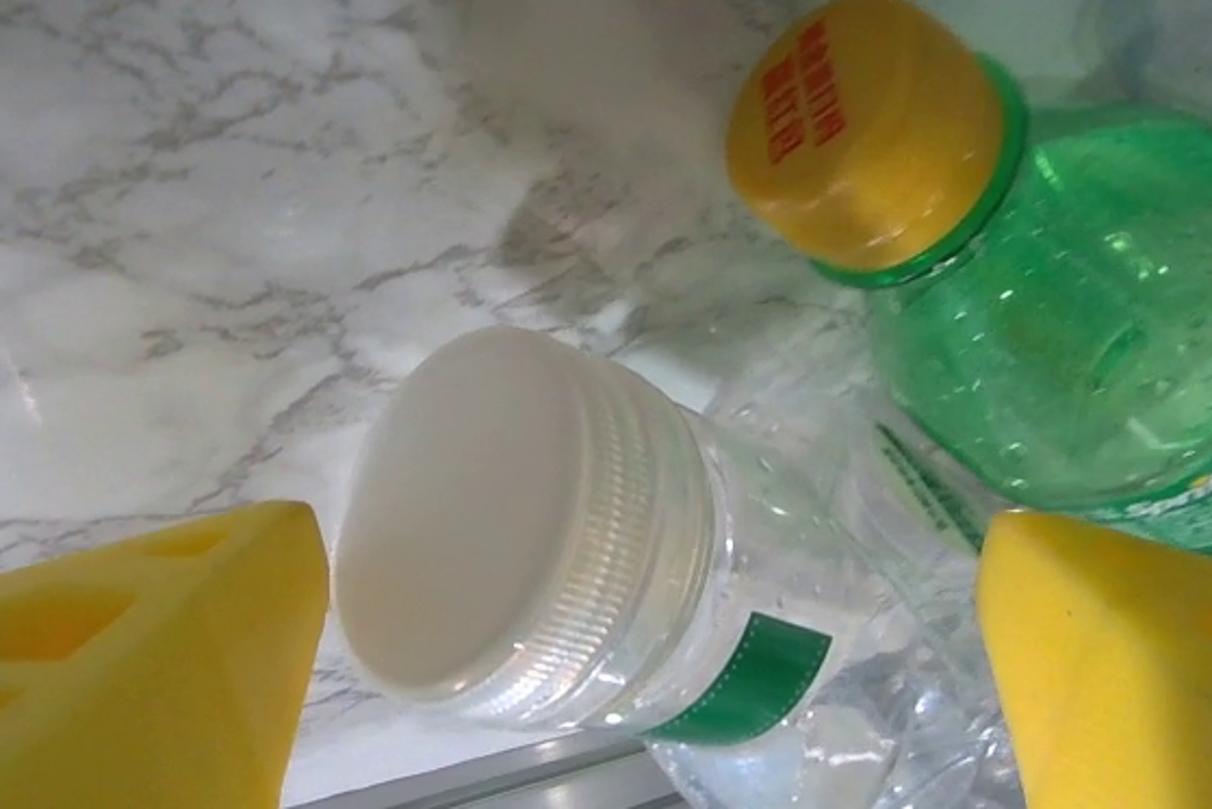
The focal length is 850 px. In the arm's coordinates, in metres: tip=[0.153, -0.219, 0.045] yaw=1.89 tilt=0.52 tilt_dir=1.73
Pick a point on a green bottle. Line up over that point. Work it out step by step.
Green bottle: pixel (1080, 332)
Going straight down, the gripper lands at: (651, 549)
Gap right in the image: about 0.054 m
Gap up in the image: about 0.017 m
Image right, in the arm's axes = (cos(yaw), sin(yaw)) = (cos(1.89), sin(1.89)) = (-0.314, 0.949)
Image up, in the arm's axes = (-sin(yaw), cos(yaw)) = (-0.949, -0.314)
Move = gap right * image right + gap up * image up = 0.054 * (-0.314, 0.949) + 0.017 * (-0.949, -0.314) = (-0.033, 0.046) m
Goal = tip + move = (0.153, -0.219) + (-0.033, 0.046) = (0.120, -0.173) m
Distance to move = sqrt((-0.033)^2 + 0.046^2) = 0.057 m
Lined up before moving (within 0.02 m)? 0.057 >= 0.02, so no
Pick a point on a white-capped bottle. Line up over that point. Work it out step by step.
White-capped bottle: pixel (527, 528)
Going straight down, the gripper lands at: (651, 549)
Gap right in the image: about -0.014 m
Gap up in the image: about 0.010 m
Image right, in the arm's axes = (cos(yaw), sin(yaw)) = (cos(1.89), sin(1.89)) = (-0.314, 0.949)
Image up, in the arm's axes = (-sin(yaw), cos(yaw)) = (-0.949, -0.314)
Move = gap right * image right + gap up * image up = -0.014 * (-0.314, 0.949) + 0.010 * (-0.949, -0.314) = (-0.005, -0.016) m
Goal = tip + move = (0.153, -0.219) + (-0.005, -0.016) = (0.148, -0.235) m
Distance to move = sqrt((-0.005)^2 + (-0.016)^2) = 0.017 m
Lined up before moving (within 0.02 m)? 0.017 < 0.02, so yes
